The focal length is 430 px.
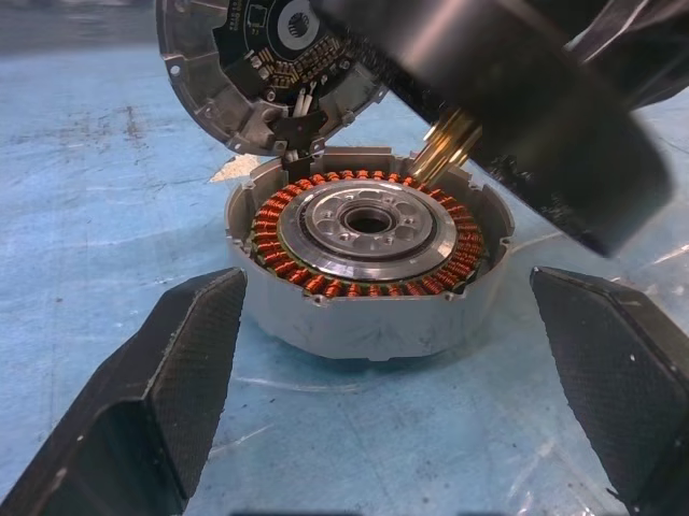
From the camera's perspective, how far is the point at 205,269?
0.539 feet

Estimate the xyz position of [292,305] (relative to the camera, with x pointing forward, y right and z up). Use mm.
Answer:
(111, -14, -12)

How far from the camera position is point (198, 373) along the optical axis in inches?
2.90

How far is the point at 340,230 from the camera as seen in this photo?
138mm

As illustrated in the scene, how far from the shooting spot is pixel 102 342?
0.443ft

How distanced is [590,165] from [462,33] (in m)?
0.027

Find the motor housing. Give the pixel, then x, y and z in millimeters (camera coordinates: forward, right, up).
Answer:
[366, 323], at (109, 5, -16)

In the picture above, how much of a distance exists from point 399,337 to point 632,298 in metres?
0.055

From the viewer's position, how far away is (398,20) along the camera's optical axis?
2.39 inches

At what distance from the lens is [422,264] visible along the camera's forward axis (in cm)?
12.7

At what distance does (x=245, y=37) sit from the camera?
130mm

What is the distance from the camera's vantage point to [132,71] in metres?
0.347

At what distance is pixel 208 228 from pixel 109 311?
0.055 meters

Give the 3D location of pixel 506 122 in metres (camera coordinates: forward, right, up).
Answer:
(0.062, 0.023, 0.020)

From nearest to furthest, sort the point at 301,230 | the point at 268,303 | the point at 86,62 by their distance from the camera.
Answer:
the point at 268,303 → the point at 301,230 → the point at 86,62

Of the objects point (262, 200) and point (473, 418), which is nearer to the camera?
point (473, 418)

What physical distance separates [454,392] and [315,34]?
12.4 centimetres

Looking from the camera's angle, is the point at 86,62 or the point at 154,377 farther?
the point at 86,62
